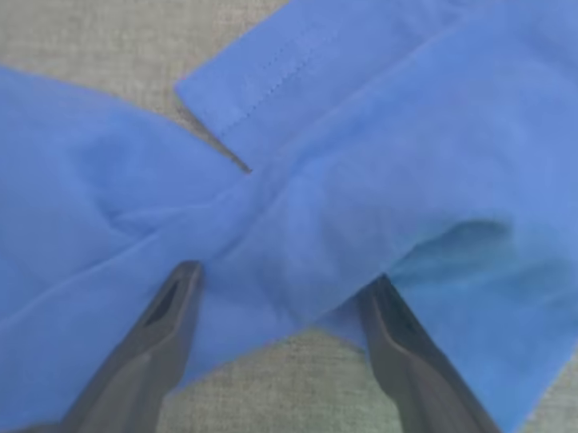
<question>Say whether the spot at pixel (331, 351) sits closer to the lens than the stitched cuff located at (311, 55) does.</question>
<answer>yes</answer>
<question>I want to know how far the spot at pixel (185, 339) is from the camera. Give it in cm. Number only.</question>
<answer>8.7</answer>
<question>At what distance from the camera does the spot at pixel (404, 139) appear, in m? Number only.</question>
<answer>0.105</answer>
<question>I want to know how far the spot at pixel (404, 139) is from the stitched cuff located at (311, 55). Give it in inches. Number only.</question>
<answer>1.6</answer>
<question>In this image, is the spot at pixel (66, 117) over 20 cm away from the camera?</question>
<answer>no</answer>
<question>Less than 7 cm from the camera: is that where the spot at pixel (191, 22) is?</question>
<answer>no</answer>
